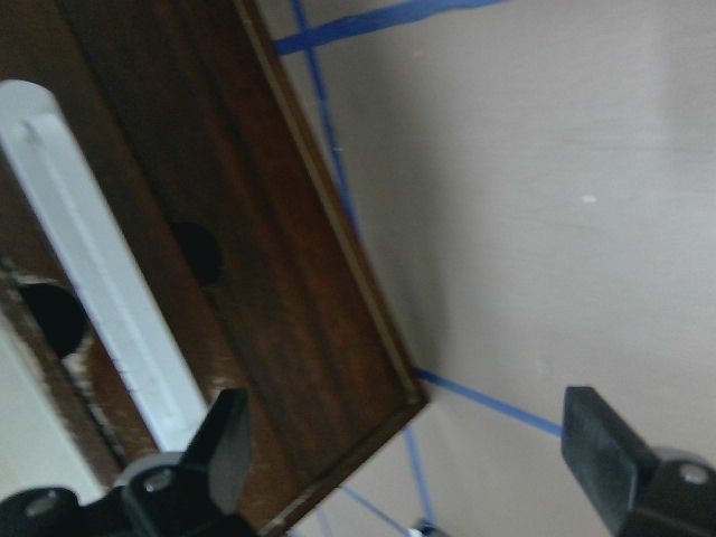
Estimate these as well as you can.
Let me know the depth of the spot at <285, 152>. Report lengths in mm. ~332 mm
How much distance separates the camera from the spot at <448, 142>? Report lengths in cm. ~27.3 cm
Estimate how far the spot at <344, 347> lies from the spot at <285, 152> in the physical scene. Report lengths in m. ~0.132 m
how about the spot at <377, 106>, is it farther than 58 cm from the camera No
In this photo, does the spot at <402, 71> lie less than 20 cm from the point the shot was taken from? No
